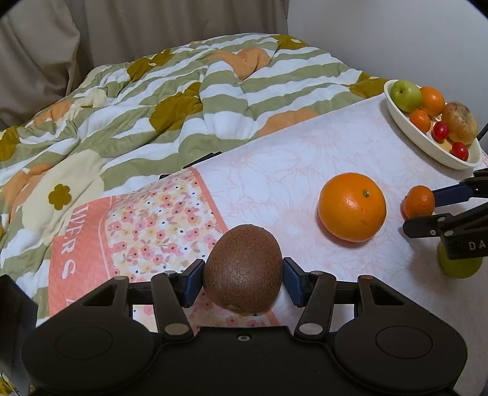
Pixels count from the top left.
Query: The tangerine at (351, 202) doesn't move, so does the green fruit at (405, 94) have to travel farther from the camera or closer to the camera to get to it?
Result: Closer
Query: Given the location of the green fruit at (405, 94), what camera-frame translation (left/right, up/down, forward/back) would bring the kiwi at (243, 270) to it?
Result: Right by 24.0 cm, up by 20.9 cm, forward by 10.9 cm
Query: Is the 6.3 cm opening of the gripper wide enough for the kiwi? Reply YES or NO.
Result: YES
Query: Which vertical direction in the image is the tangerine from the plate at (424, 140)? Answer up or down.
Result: Down
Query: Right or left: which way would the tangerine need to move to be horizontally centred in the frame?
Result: Left
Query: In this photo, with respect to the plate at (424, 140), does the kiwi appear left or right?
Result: Left
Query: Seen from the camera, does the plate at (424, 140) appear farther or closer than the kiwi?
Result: Farther
